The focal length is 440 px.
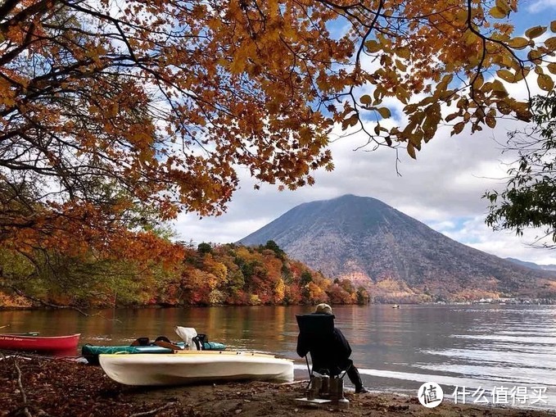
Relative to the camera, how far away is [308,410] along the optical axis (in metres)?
6.50

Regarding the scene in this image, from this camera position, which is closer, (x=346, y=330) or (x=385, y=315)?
(x=346, y=330)

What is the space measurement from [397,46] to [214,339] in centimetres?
2117

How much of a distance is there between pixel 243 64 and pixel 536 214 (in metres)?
7.66

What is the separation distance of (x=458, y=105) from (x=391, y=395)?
8009 mm

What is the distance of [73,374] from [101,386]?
1663mm

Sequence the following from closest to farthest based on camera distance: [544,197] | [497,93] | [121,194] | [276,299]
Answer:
1. [497,93]
2. [544,197]
3. [121,194]
4. [276,299]

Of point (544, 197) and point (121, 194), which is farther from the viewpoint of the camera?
point (121, 194)

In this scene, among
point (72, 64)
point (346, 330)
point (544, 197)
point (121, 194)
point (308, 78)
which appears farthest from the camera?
point (346, 330)

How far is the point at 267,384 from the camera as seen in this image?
9.17 m

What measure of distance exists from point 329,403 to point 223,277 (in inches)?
2435

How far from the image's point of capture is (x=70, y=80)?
678 centimetres

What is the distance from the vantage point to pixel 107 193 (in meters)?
9.42

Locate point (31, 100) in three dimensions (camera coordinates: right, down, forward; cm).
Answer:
(-399, -175, 718)

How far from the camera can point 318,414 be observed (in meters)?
6.29

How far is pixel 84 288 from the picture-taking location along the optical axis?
21039 mm

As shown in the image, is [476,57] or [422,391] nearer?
[476,57]

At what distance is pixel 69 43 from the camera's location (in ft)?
22.1

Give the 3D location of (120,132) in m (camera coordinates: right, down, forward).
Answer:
(-2.41, -1.17, 6.79)

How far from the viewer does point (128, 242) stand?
853 centimetres

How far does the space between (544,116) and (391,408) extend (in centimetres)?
607

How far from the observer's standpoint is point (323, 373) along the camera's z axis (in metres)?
7.27

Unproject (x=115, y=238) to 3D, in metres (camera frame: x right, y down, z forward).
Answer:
(-3.11, 0.58, 8.51)
